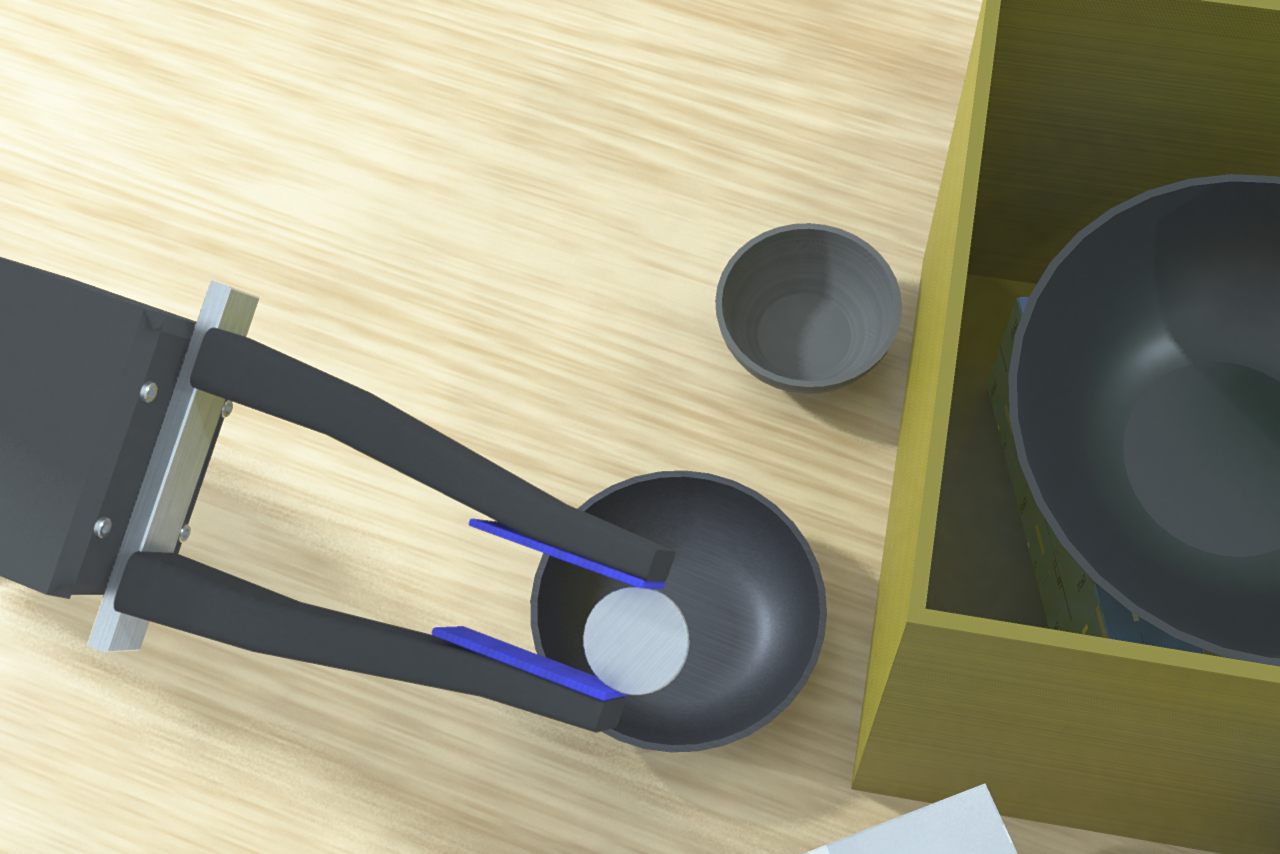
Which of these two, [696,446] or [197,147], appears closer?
[696,446]

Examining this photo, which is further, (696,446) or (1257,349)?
(696,446)

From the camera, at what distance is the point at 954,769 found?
703 millimetres

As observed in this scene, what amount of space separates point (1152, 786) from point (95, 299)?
437mm

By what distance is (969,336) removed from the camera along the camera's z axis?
2.774ft

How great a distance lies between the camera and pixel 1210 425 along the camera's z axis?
70.1cm

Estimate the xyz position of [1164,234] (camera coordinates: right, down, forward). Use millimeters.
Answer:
(202, -74, 692)

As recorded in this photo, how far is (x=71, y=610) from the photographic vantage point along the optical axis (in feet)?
2.636

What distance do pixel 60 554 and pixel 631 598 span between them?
13.5 cm

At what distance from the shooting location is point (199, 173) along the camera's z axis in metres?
0.899

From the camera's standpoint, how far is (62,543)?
424 millimetres

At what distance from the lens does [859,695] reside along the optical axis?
777 mm

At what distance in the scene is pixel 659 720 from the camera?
764 mm

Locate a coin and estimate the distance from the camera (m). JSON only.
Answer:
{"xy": [636, 640], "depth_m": 0.411}

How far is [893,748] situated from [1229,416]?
0.184 meters

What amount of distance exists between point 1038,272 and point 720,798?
289mm

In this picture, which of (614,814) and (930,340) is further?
(614,814)

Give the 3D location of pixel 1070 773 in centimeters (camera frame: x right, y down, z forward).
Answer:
(16.2, 13.1, 67.9)
